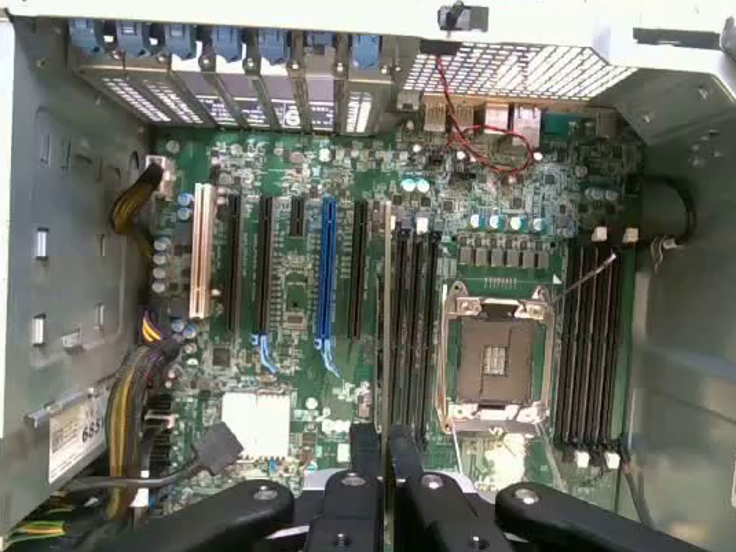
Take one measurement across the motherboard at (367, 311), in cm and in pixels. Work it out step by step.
True span ≈ 31.5 cm
Endpoints: (147, 313), (630, 310)
Apparent span = √((630 − 147)² + (313 − 310)²) = 483 px
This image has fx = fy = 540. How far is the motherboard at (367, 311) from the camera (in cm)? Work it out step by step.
Distance = focal length × true span ÷ apparent span = 540 × 31.5 ÷ 483 = 35.2 cm
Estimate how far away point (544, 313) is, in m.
0.36
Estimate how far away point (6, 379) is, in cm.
21.4
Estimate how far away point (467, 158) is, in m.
0.35
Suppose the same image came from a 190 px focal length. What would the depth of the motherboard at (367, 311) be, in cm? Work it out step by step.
Distance = focal length × true span ÷ apparent span = 190 × 31.5 ÷ 483 = 12.4 cm
